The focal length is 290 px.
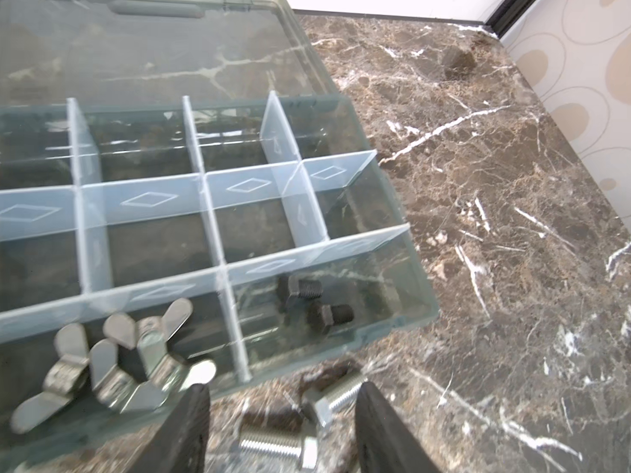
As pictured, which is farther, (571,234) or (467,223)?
(571,234)

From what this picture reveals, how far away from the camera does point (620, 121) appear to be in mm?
486

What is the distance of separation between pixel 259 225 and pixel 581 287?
37.1 centimetres

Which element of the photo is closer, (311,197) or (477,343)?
(311,197)

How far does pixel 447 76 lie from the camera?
435 millimetres

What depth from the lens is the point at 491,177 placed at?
384mm

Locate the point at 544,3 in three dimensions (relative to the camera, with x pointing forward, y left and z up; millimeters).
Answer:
(528, -374, 362)

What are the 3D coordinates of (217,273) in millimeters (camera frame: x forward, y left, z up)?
(168, 60, -21)

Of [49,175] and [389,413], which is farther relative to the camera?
[49,175]

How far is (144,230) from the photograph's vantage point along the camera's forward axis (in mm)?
209

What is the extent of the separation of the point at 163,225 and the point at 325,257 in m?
0.132

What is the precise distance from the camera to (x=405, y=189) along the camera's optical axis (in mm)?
326

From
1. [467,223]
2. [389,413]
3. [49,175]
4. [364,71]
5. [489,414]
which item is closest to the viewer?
[389,413]

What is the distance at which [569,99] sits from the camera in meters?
0.527

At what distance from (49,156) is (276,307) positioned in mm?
208

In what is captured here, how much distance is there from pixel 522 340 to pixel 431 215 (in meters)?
0.140

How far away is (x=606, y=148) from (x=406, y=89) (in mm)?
349

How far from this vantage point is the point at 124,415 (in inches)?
6.41

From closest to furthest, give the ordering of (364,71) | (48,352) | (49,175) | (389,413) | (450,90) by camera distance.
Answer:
(389,413)
(48,352)
(49,175)
(364,71)
(450,90)

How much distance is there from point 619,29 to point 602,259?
323 mm

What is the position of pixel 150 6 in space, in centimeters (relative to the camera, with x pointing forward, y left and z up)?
(29.1, 17.9, 23.3)

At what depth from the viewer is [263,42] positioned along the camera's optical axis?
333mm

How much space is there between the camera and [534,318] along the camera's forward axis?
32.3 cm
